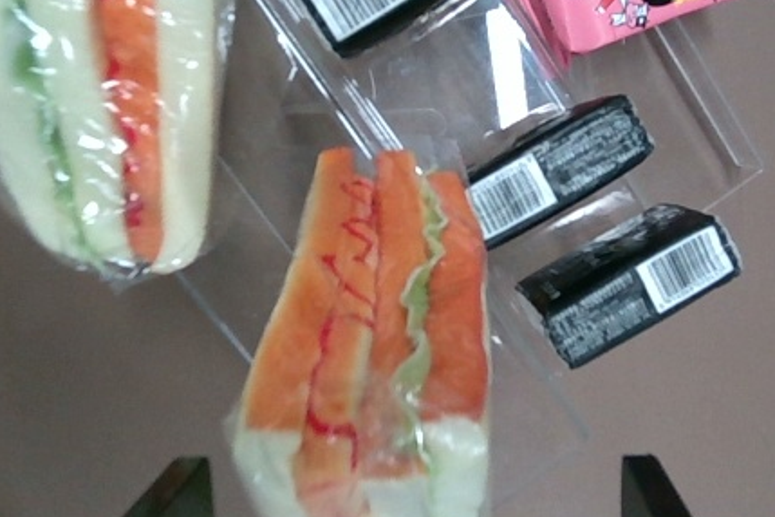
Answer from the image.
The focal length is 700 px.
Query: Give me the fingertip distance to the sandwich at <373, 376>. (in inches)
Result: about 1.2in
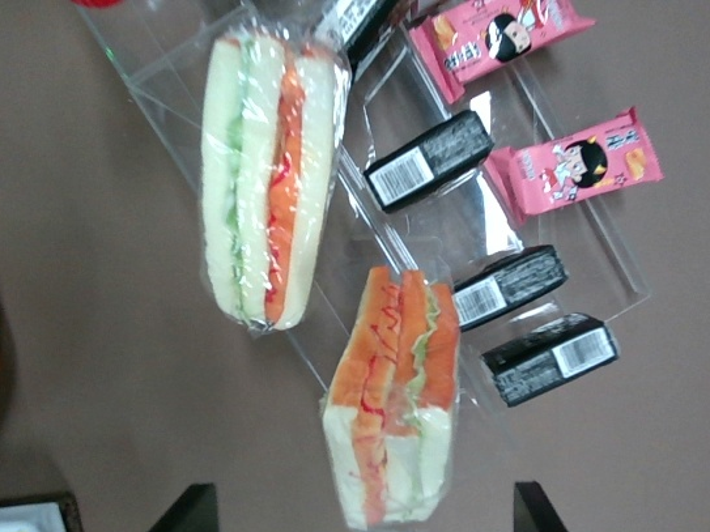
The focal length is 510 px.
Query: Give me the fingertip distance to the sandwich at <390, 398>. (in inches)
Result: about 1.6in
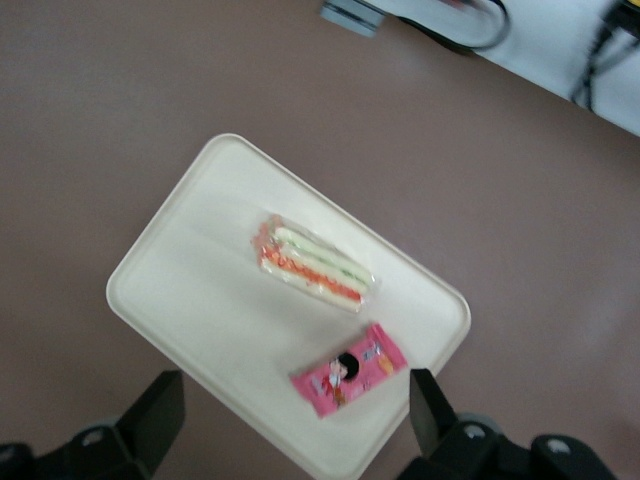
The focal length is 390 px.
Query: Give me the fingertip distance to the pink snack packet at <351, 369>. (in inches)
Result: about 10.9in
